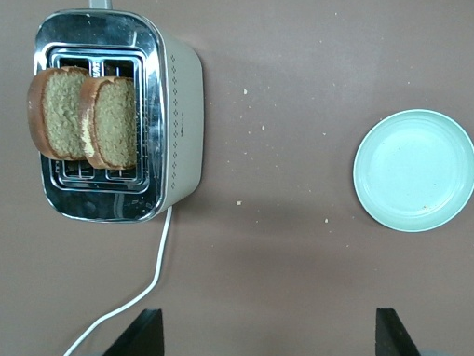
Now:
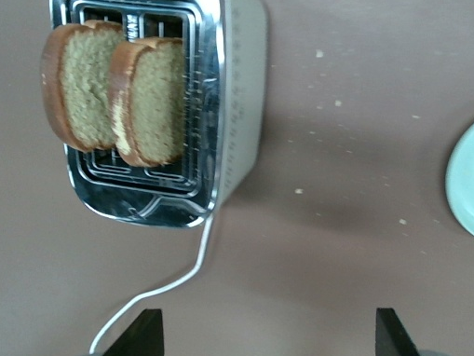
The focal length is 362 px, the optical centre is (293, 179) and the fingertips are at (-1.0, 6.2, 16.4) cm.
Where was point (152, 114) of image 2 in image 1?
[111, 129]
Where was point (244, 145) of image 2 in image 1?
[187, 160]
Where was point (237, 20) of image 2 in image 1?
[174, 63]
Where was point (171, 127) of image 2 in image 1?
[126, 141]
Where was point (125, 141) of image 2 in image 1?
[90, 145]
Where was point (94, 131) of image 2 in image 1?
[66, 145]
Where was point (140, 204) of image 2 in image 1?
[101, 203]
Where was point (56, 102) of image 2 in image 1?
[38, 121]
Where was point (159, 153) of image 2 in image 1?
[117, 159]
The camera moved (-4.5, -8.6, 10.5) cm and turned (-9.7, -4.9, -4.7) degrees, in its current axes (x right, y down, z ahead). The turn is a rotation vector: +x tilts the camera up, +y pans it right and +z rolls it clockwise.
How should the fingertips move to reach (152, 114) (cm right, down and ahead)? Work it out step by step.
Match in image 1: (111, 129)
Lens distortion: small
Without the rotation = (111, 129) rotated by (9.7, 4.9, 4.7) degrees = (149, 54)
Parallax in y = 54 − 114 = -60 px
Pixels from centre = 54 − 179 = -125 px
Depth = (focal length × move down − pixels from centre × move ahead) / parallax = (362 × (-8.6) − (-125) × 10.5) / (-60) = (-3113.2 − (-1312.5)) / (-60) = -1800.7 / (-60) = 30.0 cm
Right of the camera = (x − centre x) × depth / focal length = (152 − 293) × 30.0 / 362 = -11.7 cm
Down from the camera = (y − centre y) × depth / focal length = (114 − 179) × 30.0 / 362 = -5.4 cm
From the fingertips = (right, down, depth) − fingertips = (-11.7, -5.4, 30.0) − (-1.0, 6.2, 16.4) = (-10.7, -11.6, 13.6) cm
Between the fingers? no
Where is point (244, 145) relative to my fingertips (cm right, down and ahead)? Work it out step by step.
Match in image 1: (187, 160)
Lens distortion: small
Without the rotation = (187, 160) rotated by (9.7, 4.9, 4.7) degrees = (222, 91)
Parallax in y = 91 − 145 = -54 px
Pixels from centre = 91 − 179 = -88 px
Depth = (focal length × move down − pixels from centre × move ahead) / parallax = (362 × (-8.6) − (-88) × 10.5) / (-54) = (-3113.2 − (-924)) / (-54) = -2189.2 / (-54) = 40.5 cm
Right of the camera = (x − centre x) × depth / focal length = (244 − 293) × 40.5 / 362 = -5.5 cm
Down from the camera = (y − centre y) × depth / focal length = (145 − 179) × 40.5 / 362 = -3.8 cm
From the fingertips = (right, down, depth) − fingertips = (-5.5, -3.8, 40.5) − (-1.0, 6.2, 16.4) = (-4.5, -10.0, 24.1) cm
Between the fingers? no
